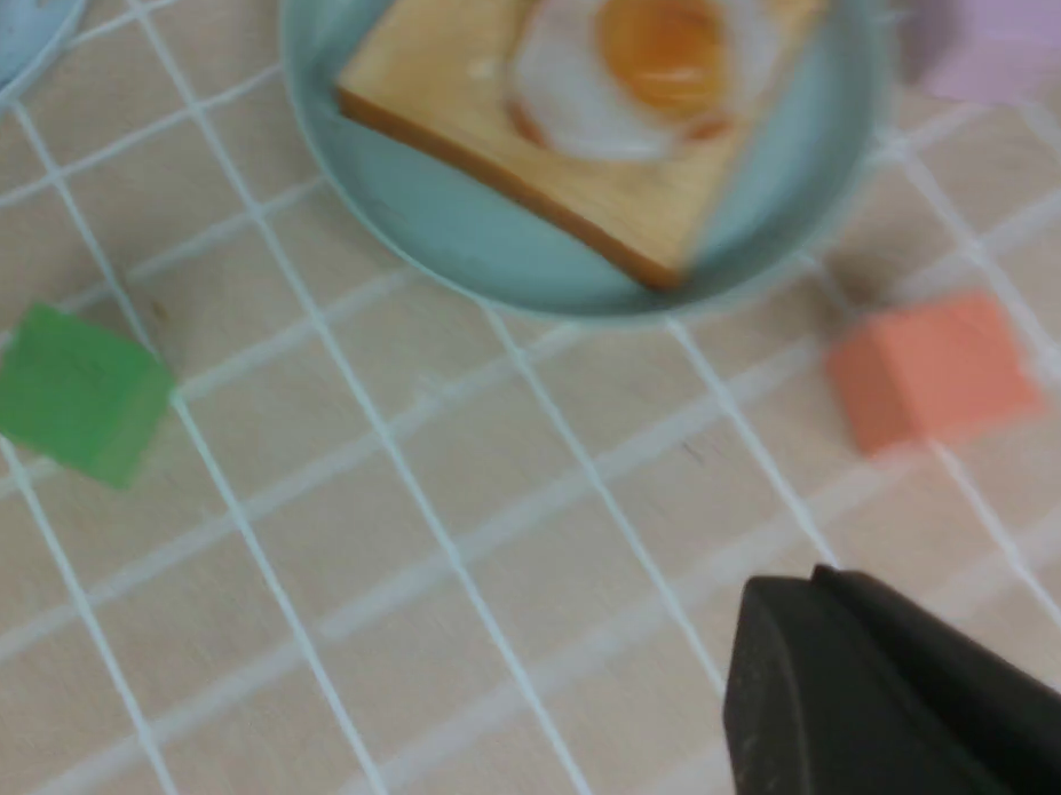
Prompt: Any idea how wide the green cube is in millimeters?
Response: around 46 millimetres

